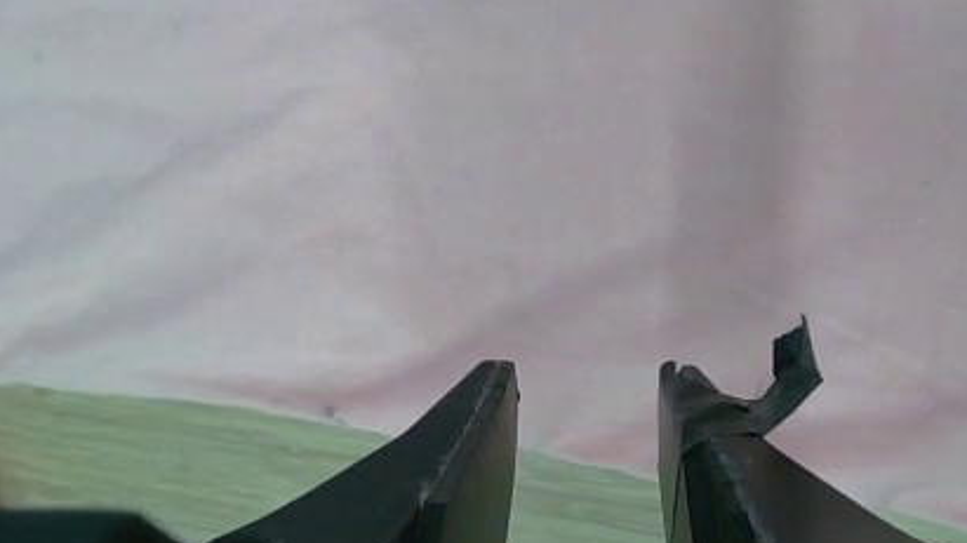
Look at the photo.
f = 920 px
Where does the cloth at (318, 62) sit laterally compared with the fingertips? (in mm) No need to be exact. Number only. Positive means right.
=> -76
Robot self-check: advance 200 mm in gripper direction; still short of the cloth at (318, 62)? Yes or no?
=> no
